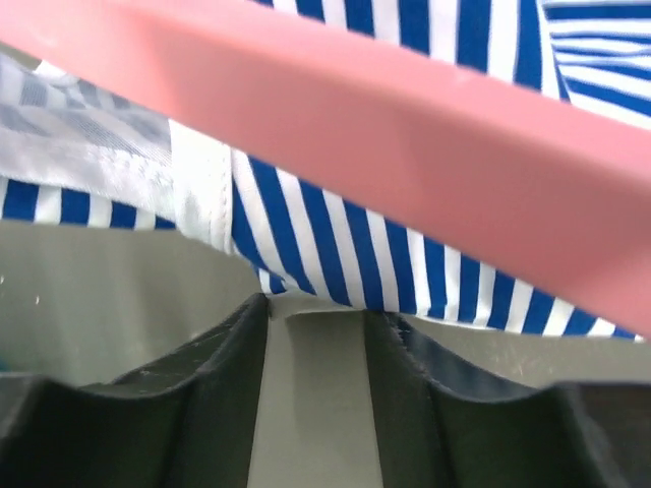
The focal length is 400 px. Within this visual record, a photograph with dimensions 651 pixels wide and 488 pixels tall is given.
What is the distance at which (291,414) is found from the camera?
16.0 centimetres

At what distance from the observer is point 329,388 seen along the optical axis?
159 millimetres

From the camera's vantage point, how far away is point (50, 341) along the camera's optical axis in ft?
0.58

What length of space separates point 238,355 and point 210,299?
8.7 cm

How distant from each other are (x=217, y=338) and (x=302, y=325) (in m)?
0.07

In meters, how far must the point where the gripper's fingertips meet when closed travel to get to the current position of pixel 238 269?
0.04

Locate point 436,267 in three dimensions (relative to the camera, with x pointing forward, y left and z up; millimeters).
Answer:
(107, -30, -5)

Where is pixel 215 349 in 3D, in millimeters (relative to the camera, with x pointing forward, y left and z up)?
(91, 25, -23)

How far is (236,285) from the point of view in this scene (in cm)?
16.8

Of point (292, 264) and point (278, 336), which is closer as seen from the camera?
point (292, 264)

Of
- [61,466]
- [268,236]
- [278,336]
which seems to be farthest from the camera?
[278,336]

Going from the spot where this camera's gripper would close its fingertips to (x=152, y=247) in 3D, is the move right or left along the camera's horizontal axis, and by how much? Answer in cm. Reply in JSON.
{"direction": "left", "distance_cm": 7.3}

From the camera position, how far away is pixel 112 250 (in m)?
0.18

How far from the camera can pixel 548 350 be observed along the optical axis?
148 mm

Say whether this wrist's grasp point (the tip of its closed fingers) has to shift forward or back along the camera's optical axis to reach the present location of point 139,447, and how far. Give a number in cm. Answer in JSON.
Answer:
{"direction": "back", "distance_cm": 10.7}

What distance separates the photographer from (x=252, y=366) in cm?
8.7

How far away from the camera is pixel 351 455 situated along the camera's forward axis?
15.5 centimetres

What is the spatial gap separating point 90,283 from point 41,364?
43 mm

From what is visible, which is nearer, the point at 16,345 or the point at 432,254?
the point at 432,254

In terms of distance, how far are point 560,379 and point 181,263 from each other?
0.16 m

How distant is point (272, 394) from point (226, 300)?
4.3 centimetres

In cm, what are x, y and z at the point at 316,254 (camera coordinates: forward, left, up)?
(10.3, 0.2, -0.2)

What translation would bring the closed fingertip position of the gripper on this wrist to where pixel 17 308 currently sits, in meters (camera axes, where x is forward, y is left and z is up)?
(0.033, 0.139, -0.008)

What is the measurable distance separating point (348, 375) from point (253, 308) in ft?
0.19

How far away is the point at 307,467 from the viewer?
157mm

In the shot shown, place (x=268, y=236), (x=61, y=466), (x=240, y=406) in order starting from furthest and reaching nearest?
(x=268, y=236) > (x=240, y=406) > (x=61, y=466)

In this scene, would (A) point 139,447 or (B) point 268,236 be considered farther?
(B) point 268,236
